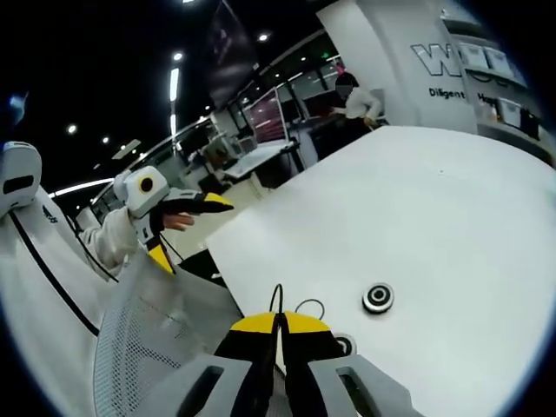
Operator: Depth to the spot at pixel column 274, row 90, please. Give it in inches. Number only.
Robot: 22.7
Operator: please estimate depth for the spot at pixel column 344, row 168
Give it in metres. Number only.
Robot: 0.579
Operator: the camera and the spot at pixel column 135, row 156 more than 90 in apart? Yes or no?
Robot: yes
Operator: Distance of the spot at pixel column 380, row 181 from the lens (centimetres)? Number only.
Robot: 43.8
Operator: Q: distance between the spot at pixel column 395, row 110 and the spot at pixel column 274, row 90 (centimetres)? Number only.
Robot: 192.5
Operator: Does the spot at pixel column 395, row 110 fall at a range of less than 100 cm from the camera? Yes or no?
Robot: no
